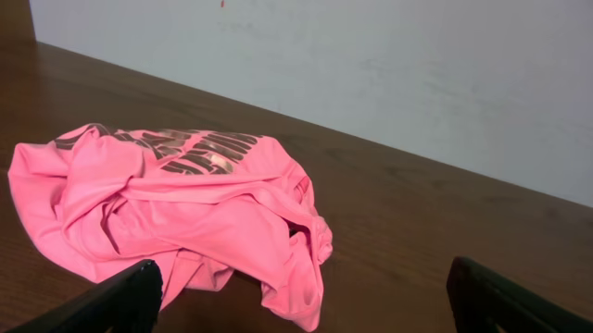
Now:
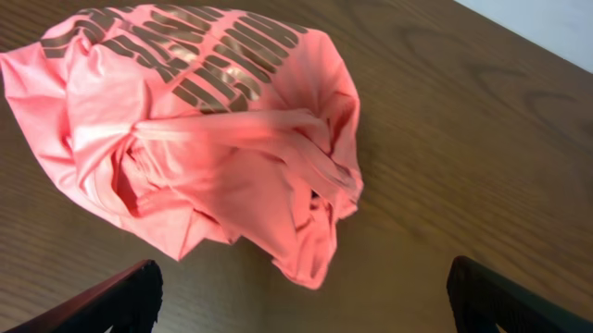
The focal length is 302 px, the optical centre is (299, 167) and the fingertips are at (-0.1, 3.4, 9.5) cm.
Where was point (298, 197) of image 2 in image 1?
[279, 232]
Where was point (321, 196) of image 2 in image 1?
[297, 231]
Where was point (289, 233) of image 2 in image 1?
[277, 263]
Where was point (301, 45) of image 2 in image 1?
[259, 143]
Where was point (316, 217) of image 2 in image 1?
[298, 253]
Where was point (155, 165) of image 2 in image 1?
[140, 218]
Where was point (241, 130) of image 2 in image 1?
[222, 183]
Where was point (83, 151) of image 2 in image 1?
[75, 203]
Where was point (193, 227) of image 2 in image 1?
[175, 274]
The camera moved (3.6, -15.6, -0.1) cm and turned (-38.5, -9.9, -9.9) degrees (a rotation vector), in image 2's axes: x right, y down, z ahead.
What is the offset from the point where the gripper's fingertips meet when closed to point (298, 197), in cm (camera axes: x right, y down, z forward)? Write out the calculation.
Match in image 1: (279, 232)
Lens distortion: small
Corrected for the turn = (279, 232) rotated by (38.5, 9.9, 9.9) degrees = (341, 18)
Shift in y = 18 − 197 = -179 px
Pixels from centre = 18 − 167 = -149 px
Depth = (focal length × move down − pixels from centre × move ahead) ÷ shift = (302 × (-15.6) − (-149) × (-0.1)) ÷ (-179) = (-4711.2 − 14.9) ÷ (-179) = -4726.1 ÷ (-179) = 26.4 cm
Right of the camera = (x − centre x) × depth ÷ focal length = (298 − 299) × 26.4 ÷ 302 = -0.1 cm
Down from the camera = (y − centre y) × depth ÷ focal length = (197 − 167) × 26.4 ÷ 302 = 2.6 cm
From the fingertips = (right, down, depth) − fingertips = (-0.1, 2.6, 26.4) − (-0.1, 3.4, 9.5) = (0.0, -0.8, 16.9) cm
Between the fingers? no
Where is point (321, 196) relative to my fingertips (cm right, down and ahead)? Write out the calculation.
Match in image 1: (297, 231)
Lens distortion: small
Corrected for the turn = (297, 231) rotated by (38.5, 9.9, 9.9) degrees = (361, 20)
Shift in y = 20 − 196 = -176 px
Pixels from centre = 20 − 167 = -147 px
Depth = (focal length × move down − pixels from centre × move ahead) ÷ shift = (302 × (-15.6) − (-147) × (-0.1)) ÷ (-176) = (-4711.2 − 14.7) ÷ (-176) = -4725.9 ÷ (-176) = 26.9 cm
Right of the camera = (x − centre x) × depth ÷ focal length = (321 − 299) × 26.9 ÷ 302 = 2.0 cm
Down from the camera = (y − centre y) × depth ÷ focal length = (196 − 167) × 26.9 ÷ 302 = 2.6 cm
From the fingertips = (right, down, depth) − fingertips = (2.0, 2.6, 26.9) − (-0.1, 3.4, 9.5) = (2.1, -0.8, 17.4) cm
Between the fingers? no
